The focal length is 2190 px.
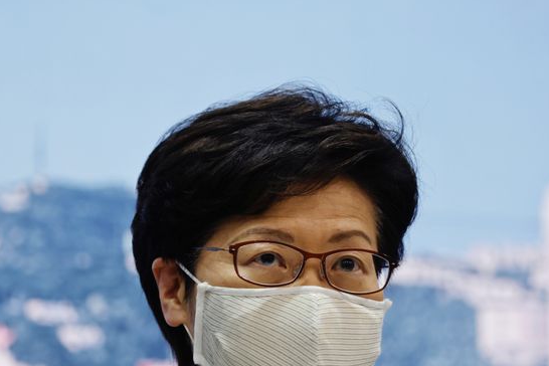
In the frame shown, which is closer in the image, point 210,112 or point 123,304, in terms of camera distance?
point 210,112

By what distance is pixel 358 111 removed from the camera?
2.79 metres

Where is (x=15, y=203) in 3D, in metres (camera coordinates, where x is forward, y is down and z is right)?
(5.22, 0.05, -0.62)

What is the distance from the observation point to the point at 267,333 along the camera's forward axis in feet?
8.53

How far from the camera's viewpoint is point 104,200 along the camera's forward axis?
537cm

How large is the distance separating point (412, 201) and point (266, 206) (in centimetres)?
37

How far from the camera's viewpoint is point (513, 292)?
6171 mm

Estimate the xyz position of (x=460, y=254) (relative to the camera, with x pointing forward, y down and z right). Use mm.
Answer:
(5968, 196, 506)

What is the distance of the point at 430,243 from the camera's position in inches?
231

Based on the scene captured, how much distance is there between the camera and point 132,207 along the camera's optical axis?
5473 millimetres

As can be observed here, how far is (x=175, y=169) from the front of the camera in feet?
8.70

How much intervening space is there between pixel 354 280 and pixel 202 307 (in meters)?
0.19

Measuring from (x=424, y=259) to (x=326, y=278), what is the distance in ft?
10.9

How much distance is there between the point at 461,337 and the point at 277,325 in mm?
3567

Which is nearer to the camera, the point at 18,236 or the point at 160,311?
the point at 160,311

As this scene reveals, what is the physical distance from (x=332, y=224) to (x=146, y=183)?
1.02 feet

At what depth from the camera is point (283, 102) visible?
2.71 m

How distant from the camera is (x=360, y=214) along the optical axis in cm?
268

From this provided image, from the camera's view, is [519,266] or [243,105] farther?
[519,266]

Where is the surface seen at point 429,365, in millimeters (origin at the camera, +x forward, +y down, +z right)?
(5949, 497, 423)

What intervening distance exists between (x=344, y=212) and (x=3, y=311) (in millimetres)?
2653
